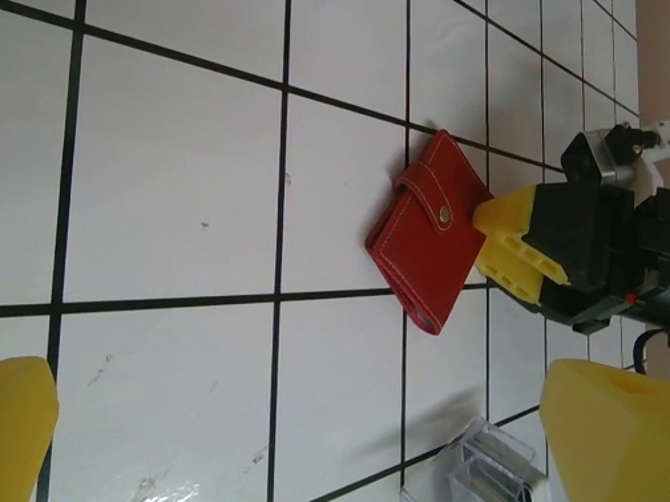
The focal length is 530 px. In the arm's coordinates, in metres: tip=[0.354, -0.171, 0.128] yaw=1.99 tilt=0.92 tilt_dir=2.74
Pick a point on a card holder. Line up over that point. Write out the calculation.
Card holder: pixel (427, 230)
Going straight down, the gripper lands at: (57, 319)
Gap right in the picture ≈ 0.200 m
Gap up in the picture ≈ 0.036 m
Picture right, in the arm's axes = (cos(yaw), sin(yaw)) = (cos(1.99), sin(1.99)) = (-0.407, 0.913)
Picture up, in the arm's axes = (-sin(yaw), cos(yaw)) = (-0.913, -0.407)
Move = gap right * picture right + gap up * picture up = 0.200 * (-0.407, 0.913) + 0.036 * (-0.913, -0.407) = (-0.114, 0.168) m
Target = tip + move = (0.354, -0.171) + (-0.114, 0.168) = (0.240, -0.003) m
Distance to move = sqrt((-0.114)^2 + 0.168^2) = 0.203 m
Lined up before moving (within 0.02 m)? 0.203 >= 0.02, so no
